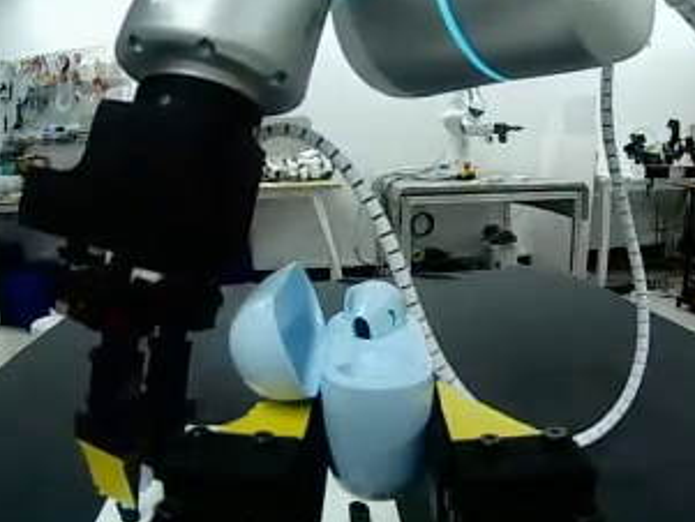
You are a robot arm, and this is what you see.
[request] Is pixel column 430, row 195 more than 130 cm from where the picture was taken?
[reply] Yes
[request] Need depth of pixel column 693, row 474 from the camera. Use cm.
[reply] 21.9 cm
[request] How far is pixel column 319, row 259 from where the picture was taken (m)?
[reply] 3.117 m
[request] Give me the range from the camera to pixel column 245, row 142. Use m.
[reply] 0.200 m
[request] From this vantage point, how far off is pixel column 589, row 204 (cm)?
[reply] 241.1 cm
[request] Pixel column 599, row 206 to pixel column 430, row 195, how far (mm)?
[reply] 1414 mm
